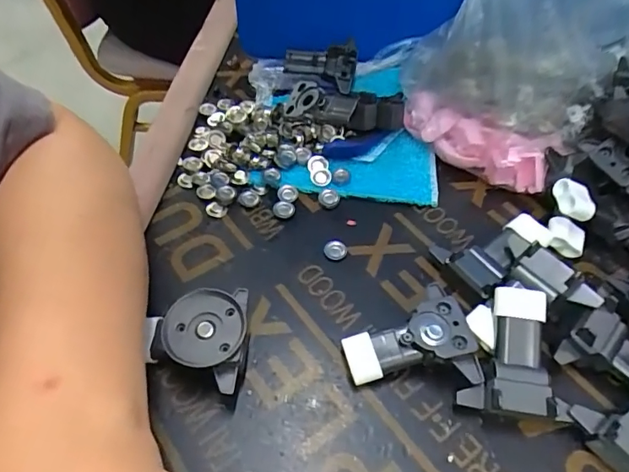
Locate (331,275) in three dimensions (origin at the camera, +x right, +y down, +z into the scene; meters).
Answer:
(0.010, 0.025, 0.304)

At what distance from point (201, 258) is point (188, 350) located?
0.077m

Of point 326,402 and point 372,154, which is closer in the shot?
point 326,402

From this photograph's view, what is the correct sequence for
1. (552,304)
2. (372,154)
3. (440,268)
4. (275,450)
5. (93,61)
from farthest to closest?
1. (93,61)
2. (372,154)
3. (440,268)
4. (552,304)
5. (275,450)

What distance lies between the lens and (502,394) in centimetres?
24.1

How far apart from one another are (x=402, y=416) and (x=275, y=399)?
6.6 cm

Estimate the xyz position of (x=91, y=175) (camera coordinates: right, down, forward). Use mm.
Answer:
(-117, -32, 252)

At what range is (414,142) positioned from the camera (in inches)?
14.52

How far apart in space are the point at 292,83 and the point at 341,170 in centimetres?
10.3

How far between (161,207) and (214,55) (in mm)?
172

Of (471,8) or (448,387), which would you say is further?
(471,8)

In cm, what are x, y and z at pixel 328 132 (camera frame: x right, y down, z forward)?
(1.0, -7.7, 36.0)

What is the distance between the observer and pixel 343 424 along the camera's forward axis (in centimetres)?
24.7

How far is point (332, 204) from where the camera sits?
0.336 meters

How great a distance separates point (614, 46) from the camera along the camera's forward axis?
1.103 ft

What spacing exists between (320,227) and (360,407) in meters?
0.120

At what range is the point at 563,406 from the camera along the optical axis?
0.247 metres

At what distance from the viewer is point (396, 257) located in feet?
1.029

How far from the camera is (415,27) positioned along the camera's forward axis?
0.365m

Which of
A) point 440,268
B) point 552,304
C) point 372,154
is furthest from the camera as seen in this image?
point 372,154

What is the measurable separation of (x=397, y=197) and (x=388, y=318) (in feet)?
0.324

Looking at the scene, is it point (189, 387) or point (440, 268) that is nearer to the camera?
point (189, 387)

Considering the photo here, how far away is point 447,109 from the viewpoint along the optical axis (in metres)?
0.358
